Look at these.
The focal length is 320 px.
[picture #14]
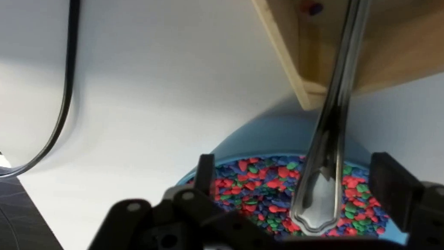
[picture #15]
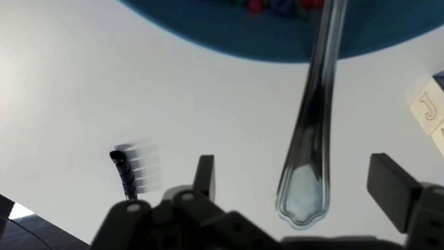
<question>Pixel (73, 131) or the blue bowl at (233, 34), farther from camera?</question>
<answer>pixel (73, 131)</answer>
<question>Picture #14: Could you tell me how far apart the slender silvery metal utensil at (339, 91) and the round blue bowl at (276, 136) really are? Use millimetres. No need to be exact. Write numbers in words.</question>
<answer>fifty-seven millimetres</answer>
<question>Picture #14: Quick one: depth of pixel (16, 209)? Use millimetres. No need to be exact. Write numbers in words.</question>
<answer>two thousand two hundred thirty-five millimetres</answer>
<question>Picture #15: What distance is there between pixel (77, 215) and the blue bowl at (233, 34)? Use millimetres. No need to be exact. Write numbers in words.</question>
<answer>two hundred ninety-eight millimetres</answer>
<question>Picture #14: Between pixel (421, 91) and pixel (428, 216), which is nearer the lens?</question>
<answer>pixel (428, 216)</answer>
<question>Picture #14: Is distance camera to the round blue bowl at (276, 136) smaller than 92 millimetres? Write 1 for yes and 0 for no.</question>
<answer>0</answer>
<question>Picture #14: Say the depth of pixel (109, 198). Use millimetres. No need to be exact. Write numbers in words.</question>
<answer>three hundred fifty-three millimetres</answer>
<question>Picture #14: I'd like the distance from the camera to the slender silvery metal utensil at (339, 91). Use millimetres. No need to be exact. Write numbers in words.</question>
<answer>one hundred thirty-five millimetres</answer>
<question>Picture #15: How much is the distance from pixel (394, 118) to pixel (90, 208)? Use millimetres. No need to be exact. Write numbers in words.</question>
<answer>three hundred one millimetres</answer>
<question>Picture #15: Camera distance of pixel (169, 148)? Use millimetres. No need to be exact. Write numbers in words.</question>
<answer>two hundred sixty-four millimetres</answer>
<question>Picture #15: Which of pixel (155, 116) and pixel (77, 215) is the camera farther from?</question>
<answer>pixel (77, 215)</answer>
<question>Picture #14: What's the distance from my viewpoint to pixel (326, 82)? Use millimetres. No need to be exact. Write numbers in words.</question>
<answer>one hundred forty-one millimetres</answer>
